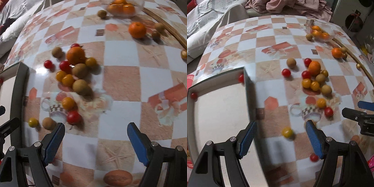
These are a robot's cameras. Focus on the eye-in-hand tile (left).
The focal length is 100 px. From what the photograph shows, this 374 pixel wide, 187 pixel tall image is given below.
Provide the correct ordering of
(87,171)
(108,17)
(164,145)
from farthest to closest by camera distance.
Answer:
(108,17) > (87,171) > (164,145)

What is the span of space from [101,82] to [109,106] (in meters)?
0.04

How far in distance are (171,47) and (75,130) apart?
10.58 inches

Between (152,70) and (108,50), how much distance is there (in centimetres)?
9.4

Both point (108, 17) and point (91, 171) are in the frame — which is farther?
point (108, 17)

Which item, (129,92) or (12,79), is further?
(12,79)

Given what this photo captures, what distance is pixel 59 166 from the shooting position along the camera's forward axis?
151 millimetres

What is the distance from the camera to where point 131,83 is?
0.16 meters

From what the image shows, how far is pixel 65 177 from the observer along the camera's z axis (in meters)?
0.14

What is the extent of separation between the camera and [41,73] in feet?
0.70

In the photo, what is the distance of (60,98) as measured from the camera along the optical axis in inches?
7.18

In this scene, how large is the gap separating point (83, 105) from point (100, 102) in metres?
0.03

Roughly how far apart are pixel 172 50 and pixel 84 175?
31.5 centimetres

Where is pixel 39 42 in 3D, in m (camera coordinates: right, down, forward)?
(-0.174, -0.166, 0.252)

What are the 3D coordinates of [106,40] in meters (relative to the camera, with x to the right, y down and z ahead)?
(0.027, -0.115, 0.189)

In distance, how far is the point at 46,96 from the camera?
19.3 centimetres

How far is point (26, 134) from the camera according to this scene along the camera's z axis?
0.617ft

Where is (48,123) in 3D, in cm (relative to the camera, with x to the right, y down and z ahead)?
(-8.0, 5.4, 15.7)

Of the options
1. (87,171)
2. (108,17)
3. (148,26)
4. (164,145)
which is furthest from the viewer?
(108,17)

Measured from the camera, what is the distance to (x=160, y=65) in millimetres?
149

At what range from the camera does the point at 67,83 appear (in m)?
0.17

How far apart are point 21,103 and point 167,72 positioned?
343 millimetres
